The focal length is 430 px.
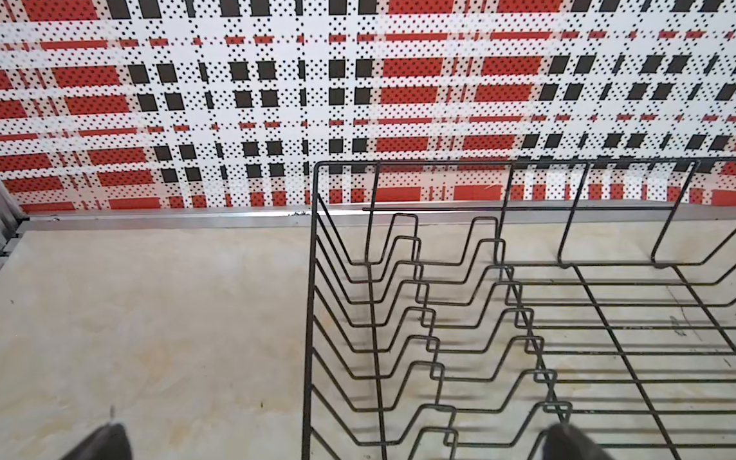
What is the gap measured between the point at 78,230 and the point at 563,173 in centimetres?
65.1

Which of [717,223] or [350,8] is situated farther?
[717,223]

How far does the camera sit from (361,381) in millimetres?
411

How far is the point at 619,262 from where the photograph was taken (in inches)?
21.08

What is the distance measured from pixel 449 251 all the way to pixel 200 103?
1.108 feet

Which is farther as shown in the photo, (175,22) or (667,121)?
(667,121)

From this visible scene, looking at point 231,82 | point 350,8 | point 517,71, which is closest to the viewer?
point 350,8

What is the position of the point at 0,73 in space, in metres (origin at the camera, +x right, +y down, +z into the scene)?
(-0.397, -0.158, 0.427)

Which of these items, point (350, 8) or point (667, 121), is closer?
point (350, 8)

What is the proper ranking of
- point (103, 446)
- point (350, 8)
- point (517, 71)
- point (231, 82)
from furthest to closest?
point (517, 71), point (231, 82), point (350, 8), point (103, 446)

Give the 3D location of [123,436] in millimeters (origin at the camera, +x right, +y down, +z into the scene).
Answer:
(-53, 42, 92)

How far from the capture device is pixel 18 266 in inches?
18.55

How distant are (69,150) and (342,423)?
44.1 cm

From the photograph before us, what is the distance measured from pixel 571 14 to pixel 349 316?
1.252 feet

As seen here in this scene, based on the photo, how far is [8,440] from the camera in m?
0.35

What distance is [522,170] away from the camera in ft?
2.04

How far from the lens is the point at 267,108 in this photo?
503mm

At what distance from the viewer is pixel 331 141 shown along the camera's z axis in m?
0.55

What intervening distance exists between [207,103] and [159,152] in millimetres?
96

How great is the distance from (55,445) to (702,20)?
743 mm

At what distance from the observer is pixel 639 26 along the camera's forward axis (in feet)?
1.60

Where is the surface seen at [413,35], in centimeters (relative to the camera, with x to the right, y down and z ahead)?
(4.8, -19.8, 46.5)

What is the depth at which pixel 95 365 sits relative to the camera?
39.9 centimetres
